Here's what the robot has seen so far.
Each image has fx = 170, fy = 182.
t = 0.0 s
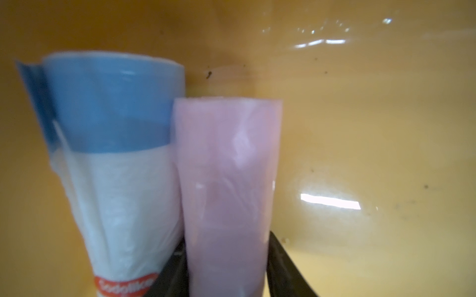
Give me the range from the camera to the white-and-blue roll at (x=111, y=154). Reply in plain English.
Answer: The photo places the white-and-blue roll at (x=111, y=154) at a depth of 5.6 cm.
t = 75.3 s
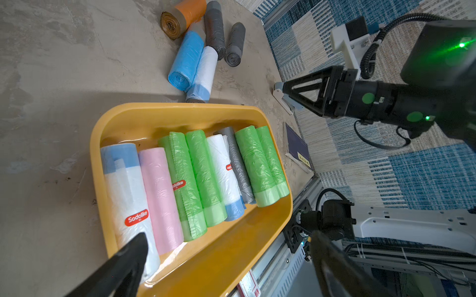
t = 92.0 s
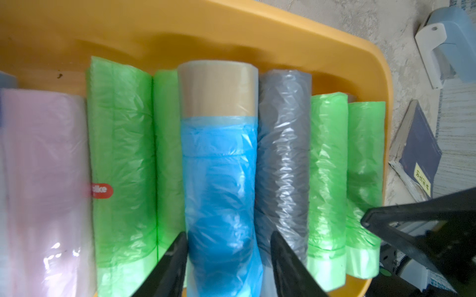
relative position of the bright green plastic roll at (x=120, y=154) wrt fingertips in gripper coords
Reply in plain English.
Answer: Relative to the jaws and in their own frame, the bright green plastic roll at (x=120, y=154) is 6.8 cm to the left, 3.5 cm up and 2.8 cm forward.
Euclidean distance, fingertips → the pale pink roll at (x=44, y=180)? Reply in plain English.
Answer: The gap from the gripper tips to the pale pink roll at (x=44, y=180) is around 10.9 cm.
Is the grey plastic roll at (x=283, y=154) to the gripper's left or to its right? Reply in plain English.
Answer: With the gripper as reference, the grey plastic roll at (x=283, y=154) sits to the right.
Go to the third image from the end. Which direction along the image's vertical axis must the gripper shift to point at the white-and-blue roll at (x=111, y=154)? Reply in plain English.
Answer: To line up on the white-and-blue roll at (x=111, y=154), the camera view shows the gripper should go up.
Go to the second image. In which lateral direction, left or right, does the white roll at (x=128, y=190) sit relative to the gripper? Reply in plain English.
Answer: Horizontally, the white roll at (x=128, y=190) is offset from the gripper to the left.
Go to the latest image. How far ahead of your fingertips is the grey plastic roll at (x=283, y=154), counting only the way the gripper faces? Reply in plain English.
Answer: Looking down the gripper's axis, the fingertips are behind the grey plastic roll at (x=283, y=154) by 2.7 cm.
